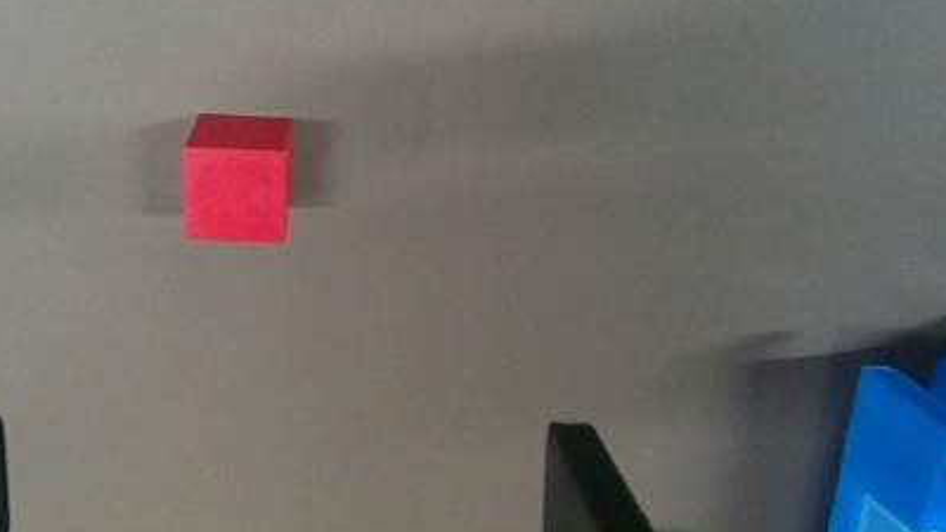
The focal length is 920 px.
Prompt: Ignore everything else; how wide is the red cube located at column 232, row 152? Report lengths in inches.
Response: 1.3 inches

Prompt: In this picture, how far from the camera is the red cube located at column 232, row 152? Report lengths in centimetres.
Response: 29.0 centimetres

